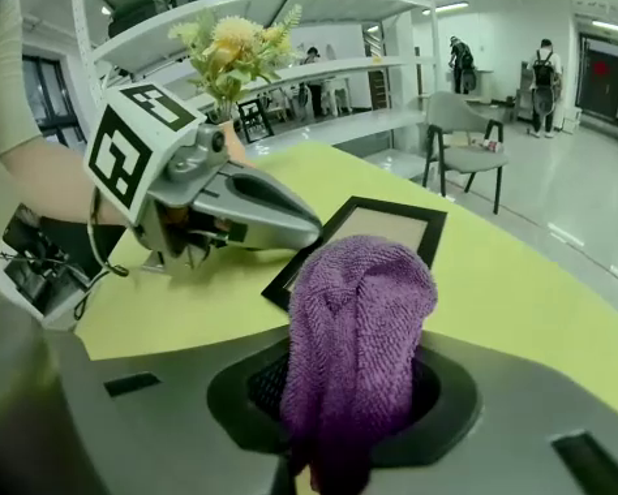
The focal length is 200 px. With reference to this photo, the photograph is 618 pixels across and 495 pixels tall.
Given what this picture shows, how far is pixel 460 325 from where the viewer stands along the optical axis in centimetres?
11.3

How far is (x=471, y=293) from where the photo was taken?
12.3 centimetres

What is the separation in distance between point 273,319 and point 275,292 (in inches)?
0.91

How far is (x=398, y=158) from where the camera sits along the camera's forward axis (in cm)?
161.9

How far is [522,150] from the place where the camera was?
4.673 feet

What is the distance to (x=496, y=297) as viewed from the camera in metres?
0.11

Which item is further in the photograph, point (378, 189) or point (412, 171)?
point (412, 171)

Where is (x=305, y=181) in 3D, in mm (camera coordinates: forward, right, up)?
(337, -8, 115)

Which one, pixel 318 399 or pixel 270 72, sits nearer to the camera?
pixel 318 399

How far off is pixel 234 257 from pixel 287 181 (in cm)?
19.2

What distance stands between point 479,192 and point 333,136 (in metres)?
1.28

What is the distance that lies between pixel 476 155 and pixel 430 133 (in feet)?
1.08

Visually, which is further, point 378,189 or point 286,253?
point 378,189

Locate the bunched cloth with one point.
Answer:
(357,335)

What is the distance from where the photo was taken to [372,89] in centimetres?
298.1

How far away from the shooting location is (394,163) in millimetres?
1566

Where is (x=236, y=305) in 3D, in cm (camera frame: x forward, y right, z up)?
(17.9, -6.7, -5.3)

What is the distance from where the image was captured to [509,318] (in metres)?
0.10
